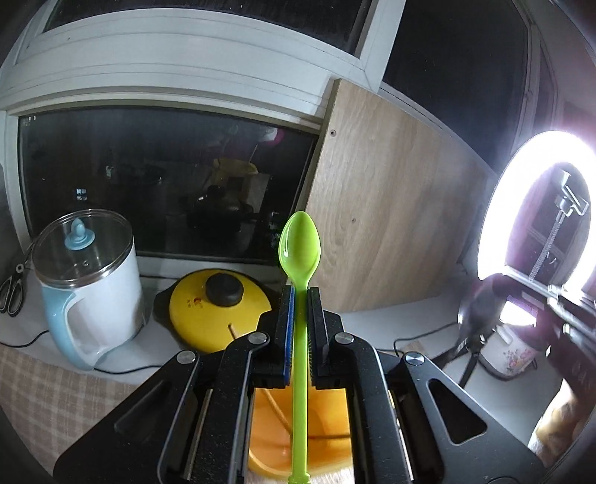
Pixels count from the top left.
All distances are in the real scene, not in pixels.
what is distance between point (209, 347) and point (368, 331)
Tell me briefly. Just about 32.9 centimetres.
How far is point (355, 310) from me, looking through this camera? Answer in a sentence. It's 47.8 centimetres away.
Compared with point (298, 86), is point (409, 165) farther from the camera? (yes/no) Yes.
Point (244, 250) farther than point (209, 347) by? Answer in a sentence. My estimate is 23.2 centimetres.
